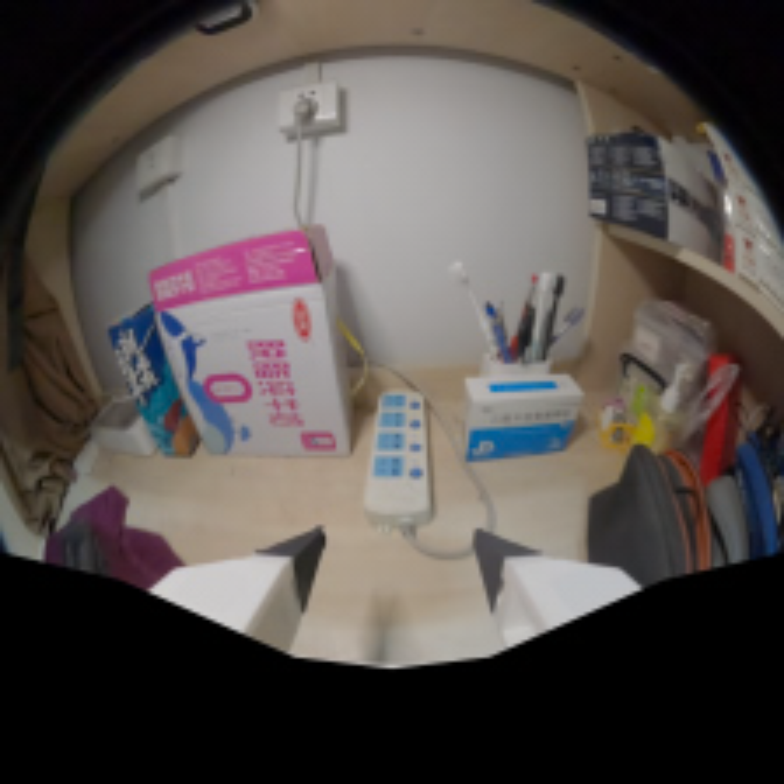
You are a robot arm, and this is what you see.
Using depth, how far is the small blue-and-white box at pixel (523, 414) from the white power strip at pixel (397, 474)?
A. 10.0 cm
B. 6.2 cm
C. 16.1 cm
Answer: C
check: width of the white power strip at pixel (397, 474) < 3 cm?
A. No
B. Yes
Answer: A
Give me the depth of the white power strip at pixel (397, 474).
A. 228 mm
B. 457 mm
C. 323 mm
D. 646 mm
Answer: C
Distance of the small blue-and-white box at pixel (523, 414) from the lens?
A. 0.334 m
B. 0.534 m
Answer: A
